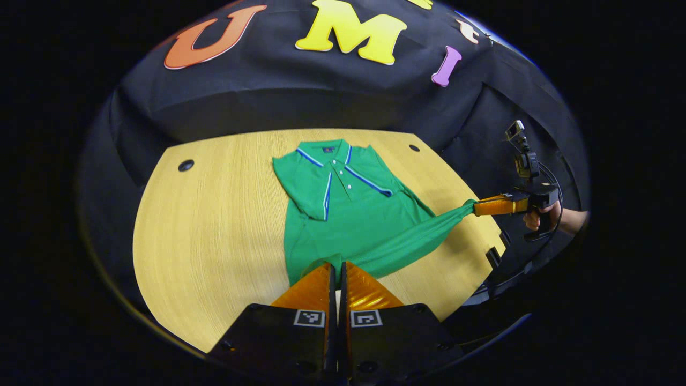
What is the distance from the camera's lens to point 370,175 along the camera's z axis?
0.433m

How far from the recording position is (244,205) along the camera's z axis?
294 millimetres

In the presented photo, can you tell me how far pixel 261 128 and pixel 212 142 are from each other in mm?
177

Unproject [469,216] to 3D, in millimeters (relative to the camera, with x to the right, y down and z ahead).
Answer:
(400, 73, 426)

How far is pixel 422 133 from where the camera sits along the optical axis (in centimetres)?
77.2

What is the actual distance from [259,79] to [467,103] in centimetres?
101.5

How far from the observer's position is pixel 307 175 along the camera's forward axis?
38.1 centimetres

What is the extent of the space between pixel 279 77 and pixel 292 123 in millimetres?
197

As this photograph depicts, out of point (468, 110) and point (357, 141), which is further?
point (468, 110)

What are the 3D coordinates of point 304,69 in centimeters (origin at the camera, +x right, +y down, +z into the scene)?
(-10.6, -41.4, 35.7)

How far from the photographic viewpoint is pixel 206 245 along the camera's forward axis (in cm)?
21.5

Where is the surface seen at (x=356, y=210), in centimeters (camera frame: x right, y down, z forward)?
(3.1, 3.4, 34.6)

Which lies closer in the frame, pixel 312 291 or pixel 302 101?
pixel 312 291

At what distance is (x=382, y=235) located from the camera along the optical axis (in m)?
0.319

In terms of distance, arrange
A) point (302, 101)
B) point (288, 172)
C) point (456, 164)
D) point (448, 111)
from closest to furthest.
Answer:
point (288, 172)
point (302, 101)
point (448, 111)
point (456, 164)

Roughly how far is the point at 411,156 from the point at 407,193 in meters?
0.260

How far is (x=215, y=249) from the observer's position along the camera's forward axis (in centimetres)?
21.9

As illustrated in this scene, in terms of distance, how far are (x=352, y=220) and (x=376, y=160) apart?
0.256 m

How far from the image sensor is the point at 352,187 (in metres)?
0.391

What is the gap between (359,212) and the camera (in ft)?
1.131

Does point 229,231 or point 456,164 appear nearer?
point 229,231

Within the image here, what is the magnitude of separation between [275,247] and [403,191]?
0.330 meters

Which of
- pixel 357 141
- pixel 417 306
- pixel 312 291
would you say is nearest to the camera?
pixel 417 306
